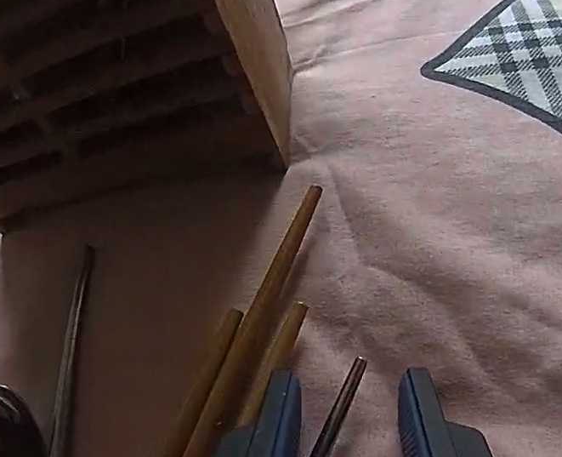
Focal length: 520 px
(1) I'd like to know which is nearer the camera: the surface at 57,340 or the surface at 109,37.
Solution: surface at 109,37
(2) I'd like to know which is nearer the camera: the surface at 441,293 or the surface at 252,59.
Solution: surface at 441,293
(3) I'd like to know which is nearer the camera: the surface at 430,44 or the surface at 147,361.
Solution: surface at 147,361
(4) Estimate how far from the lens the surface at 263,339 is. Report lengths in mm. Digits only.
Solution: 139
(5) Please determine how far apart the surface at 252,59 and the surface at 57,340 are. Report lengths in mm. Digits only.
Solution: 111
